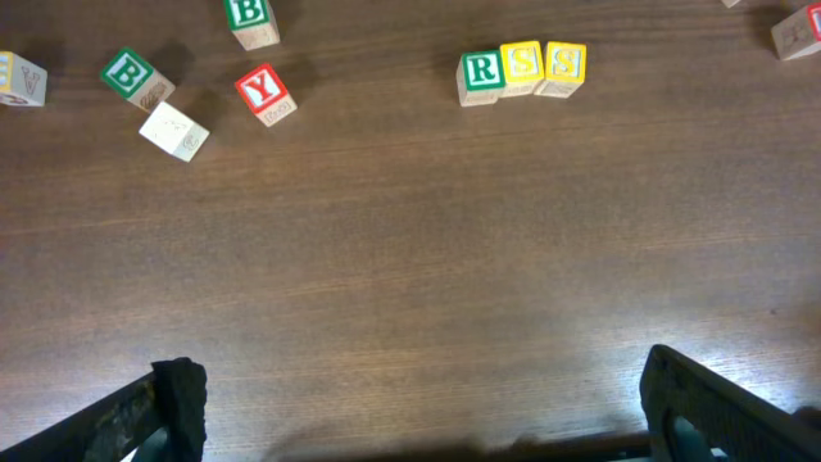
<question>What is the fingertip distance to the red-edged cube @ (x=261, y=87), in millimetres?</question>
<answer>278 mm</answer>
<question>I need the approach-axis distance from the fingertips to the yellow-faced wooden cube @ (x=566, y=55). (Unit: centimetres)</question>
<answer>27.2 cm</answer>
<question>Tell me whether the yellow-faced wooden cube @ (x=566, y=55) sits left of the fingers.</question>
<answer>no</answer>
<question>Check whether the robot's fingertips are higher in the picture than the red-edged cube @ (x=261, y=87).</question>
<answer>no</answer>
